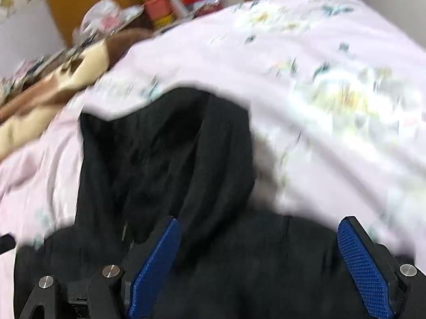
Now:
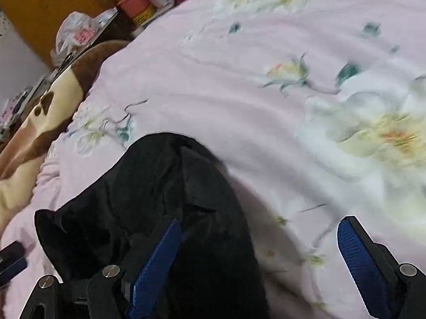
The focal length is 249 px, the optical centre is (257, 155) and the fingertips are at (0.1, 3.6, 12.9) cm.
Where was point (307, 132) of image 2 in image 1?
[290, 97]
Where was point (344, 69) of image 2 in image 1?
[319, 67]
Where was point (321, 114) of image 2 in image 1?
[300, 88]
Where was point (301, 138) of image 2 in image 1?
[285, 99]
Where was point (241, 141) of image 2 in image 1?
[246, 97]
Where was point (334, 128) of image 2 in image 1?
[307, 95]
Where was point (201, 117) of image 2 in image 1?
[218, 85]
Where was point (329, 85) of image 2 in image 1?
[309, 75]
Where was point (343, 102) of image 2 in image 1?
[314, 84]
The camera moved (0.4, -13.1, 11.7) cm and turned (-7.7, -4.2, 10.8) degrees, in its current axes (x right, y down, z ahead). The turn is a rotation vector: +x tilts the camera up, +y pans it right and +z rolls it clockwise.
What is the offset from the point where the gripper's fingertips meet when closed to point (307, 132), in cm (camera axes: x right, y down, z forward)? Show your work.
Same point in image 1: (290, 97)
Lens distortion: small
With the camera's turn undone = (290, 97) rotated by (7.7, 4.2, -10.8) degrees = (295, 52)
Disparity in y = 52 - 132 = -80 px
Pixels from centre = 52 - 155 = -103 px
Depth = (focal length * move down - pixels from centre * move ahead) / disparity = (249 * (-13.1) - (-103) * 11.7) / (-80) = (-3261.9 - (-1205.1)) / (-80) = -2056.8 / (-80) = 25.7 cm
Right of the camera = (x - centre x) * depth / focal length = (307 - 257) * 25.7 / 249 = 5.2 cm
Down from the camera = (y - centre y) * depth / focal length = (132 - 155) * 25.7 / 249 = -2.4 cm
Offset = (right, down, depth) - fingertips = (5.2, -2.4, 25.7) - (0.1, 3.6, 12.9) = (5.1, -6.0, 12.8) cm
Is that point where the fingertips would close? no
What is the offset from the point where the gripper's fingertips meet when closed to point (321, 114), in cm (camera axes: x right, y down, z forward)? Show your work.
Same point in image 1: (300, 88)
Lens distortion: small
With the camera's turn undone = (300, 88) rotated by (7.7, 4.2, -10.8) degrees = (304, 40)
Disparity in y = 40 - 114 = -74 px
Pixels from centre = 40 - 155 = -115 px
Depth = (focal length * move down - pixels from centre * move ahead) / disparity = (249 * (-13.1) - (-115) * 11.7) / (-74) = (-3261.9 - (-1345.5)) / (-74) = -1916.4 / (-74) = 25.9 cm
Right of the camera: about 6.8 cm
Down from the camera: about -4.5 cm
Offset = (right, down, depth) - fingertips = (6.8, -4.5, 25.9) - (0.1, 3.6, 12.9) = (6.7, -8.1, 13.0) cm
Is that point where the fingertips would close? no
